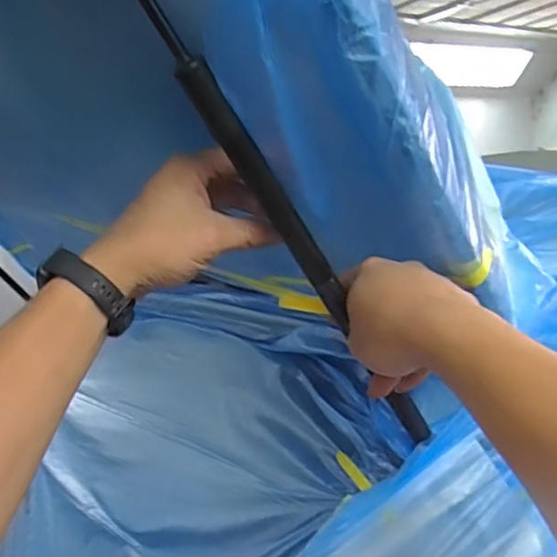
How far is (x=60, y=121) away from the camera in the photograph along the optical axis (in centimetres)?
65.4

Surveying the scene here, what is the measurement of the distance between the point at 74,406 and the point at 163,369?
0.641ft

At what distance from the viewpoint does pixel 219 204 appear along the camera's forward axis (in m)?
0.446

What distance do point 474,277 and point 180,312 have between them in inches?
24.90

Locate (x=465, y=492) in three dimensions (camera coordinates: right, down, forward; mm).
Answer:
(147, 168, 455)

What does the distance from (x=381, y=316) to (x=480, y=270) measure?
0.339 ft

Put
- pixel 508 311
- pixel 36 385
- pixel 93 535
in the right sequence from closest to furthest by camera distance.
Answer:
pixel 36 385, pixel 508 311, pixel 93 535

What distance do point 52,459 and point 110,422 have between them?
0.126m

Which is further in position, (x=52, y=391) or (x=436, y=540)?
(x=436, y=540)

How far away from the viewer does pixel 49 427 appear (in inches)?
13.05

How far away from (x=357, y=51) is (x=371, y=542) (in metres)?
0.350

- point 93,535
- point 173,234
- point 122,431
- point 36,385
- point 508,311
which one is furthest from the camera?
point 122,431

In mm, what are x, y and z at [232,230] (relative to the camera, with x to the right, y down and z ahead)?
(-30, -31, 386)

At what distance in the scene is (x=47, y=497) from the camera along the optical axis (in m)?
1.019

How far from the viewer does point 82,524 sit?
2.974 feet

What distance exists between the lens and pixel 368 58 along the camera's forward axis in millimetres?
331

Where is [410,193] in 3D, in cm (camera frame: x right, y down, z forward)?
(8.3, -5.3, 37.5)

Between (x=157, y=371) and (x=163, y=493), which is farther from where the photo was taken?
(x=157, y=371)

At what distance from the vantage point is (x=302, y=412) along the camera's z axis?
24.99 inches

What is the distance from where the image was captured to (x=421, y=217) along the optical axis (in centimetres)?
38.5

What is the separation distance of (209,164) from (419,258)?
155 mm

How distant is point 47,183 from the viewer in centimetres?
74.6

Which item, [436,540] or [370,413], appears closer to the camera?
[436,540]
